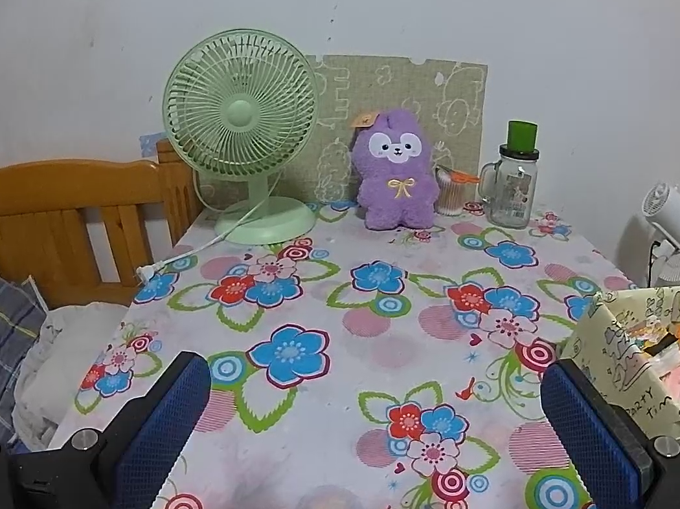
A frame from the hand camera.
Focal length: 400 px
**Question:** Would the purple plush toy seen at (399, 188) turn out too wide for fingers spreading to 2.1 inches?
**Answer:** Yes

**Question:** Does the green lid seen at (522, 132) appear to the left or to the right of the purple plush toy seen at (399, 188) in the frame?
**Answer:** Right

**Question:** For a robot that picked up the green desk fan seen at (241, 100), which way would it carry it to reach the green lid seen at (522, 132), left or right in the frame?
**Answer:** Right

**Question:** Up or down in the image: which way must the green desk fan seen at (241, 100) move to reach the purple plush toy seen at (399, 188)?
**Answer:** Down

